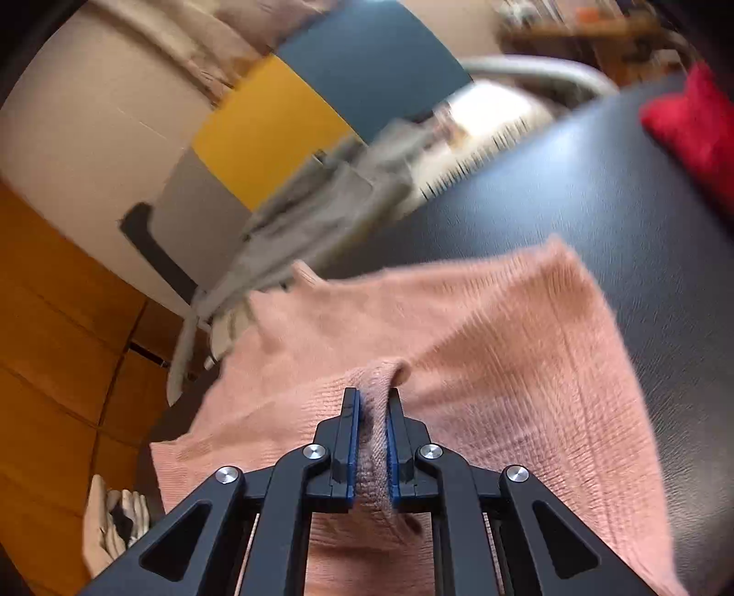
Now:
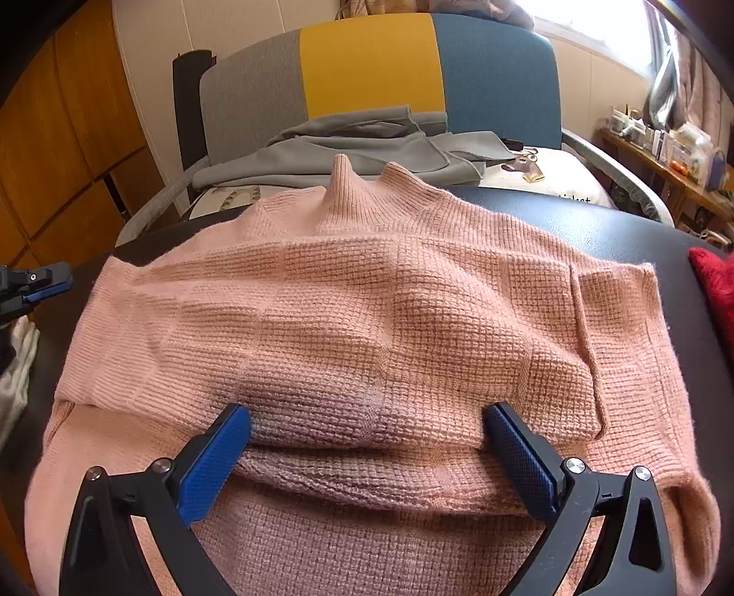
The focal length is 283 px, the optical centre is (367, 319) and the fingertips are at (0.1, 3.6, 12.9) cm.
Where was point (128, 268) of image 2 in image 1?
[169, 448]
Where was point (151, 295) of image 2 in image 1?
[198, 469]
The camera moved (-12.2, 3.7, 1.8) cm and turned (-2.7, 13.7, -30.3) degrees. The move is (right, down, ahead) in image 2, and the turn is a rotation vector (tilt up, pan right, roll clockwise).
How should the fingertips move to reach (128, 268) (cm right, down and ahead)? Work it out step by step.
Match in image 1: (169, 448)
Lens distortion: too large to triangulate
Depth by eye ≈ 19.0 cm
Right of the camera ≈ -22.3 cm
Down from the camera ≈ -4.8 cm
Offset = (right, down, depth) − fingertips = (-22.3, -4.8, 19.0) − (0.1, 3.6, 12.9) = (-22.4, -8.4, 6.1) cm
If I closed now, would that point be between the fingertips? no
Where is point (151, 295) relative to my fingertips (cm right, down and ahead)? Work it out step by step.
Match in image 1: (198, 469)
Lens distortion: too large to triangulate
Depth by eye ≈ 16.5 cm
Right of the camera ≈ -16.1 cm
Down from the camera ≈ -1.7 cm
Offset = (right, down, depth) − fingertips = (-16.1, -1.7, 16.5) − (0.1, 3.6, 12.9) = (-16.2, -5.3, 3.6) cm
If I closed now, would that point be between the fingertips? no
